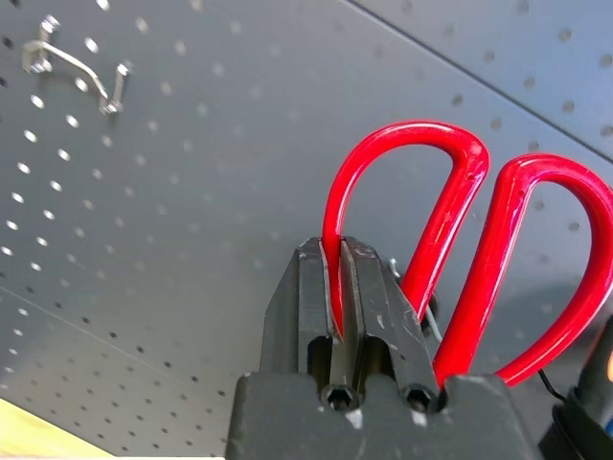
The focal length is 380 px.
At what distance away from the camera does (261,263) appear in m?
0.255

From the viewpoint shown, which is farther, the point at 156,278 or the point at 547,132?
the point at 156,278

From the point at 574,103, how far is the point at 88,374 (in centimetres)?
38.6

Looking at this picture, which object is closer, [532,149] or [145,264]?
[532,149]

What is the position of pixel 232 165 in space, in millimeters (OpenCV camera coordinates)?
(-45, -41, 234)

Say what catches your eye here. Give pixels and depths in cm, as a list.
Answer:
- bare metal hook (77, 63): 22.4 cm
- red-handled scissors (451, 230): 10.9 cm

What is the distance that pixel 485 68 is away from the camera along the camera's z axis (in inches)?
7.53

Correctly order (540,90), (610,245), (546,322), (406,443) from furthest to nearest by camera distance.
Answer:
(546,322)
(540,90)
(610,245)
(406,443)

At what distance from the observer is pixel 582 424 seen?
186mm

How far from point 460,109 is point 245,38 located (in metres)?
0.123

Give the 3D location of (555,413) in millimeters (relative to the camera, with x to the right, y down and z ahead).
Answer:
(133, 97, 200)

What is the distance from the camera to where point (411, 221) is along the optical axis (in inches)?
9.08

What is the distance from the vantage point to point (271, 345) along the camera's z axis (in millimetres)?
78

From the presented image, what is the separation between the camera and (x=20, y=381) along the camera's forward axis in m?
0.327

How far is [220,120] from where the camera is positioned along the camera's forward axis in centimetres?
22.5

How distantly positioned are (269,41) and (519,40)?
0.416 feet

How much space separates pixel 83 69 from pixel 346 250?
0.690 ft

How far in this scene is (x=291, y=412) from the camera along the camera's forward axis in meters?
0.057
